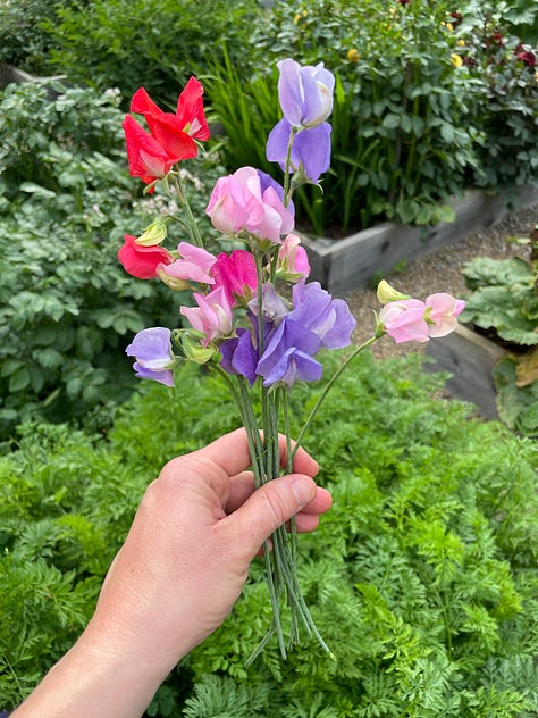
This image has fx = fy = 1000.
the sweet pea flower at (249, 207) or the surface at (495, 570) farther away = The surface at (495, 570).
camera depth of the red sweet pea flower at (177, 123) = 47.2 cm.
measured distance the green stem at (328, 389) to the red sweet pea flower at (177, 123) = 15.0 cm.
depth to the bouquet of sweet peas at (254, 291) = 48.5 cm.
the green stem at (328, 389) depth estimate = 50.6 cm.
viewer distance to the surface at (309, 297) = 48.3 cm.
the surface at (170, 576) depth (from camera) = 53.5 cm.
